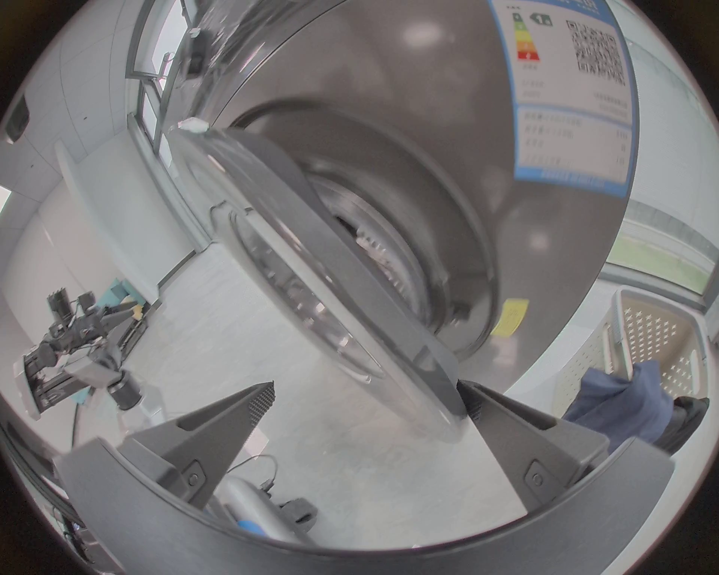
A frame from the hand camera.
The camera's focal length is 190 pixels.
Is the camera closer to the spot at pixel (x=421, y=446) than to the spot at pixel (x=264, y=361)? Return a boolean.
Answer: True
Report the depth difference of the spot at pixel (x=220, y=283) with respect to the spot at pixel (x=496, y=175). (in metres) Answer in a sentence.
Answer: The spot at pixel (x=220, y=283) is more remote from the camera than the spot at pixel (x=496, y=175) by 1.503 metres.
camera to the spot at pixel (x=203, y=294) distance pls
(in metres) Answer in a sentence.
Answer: Measured from the camera, the spot at pixel (x=203, y=294) is 1.567 metres away.
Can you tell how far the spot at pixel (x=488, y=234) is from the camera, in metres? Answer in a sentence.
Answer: Along the camera's viewing axis, the spot at pixel (x=488, y=234) is 0.109 metres out.
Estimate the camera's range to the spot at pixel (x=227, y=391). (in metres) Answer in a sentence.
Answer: Along the camera's viewing axis, the spot at pixel (x=227, y=391) is 0.736 metres out.
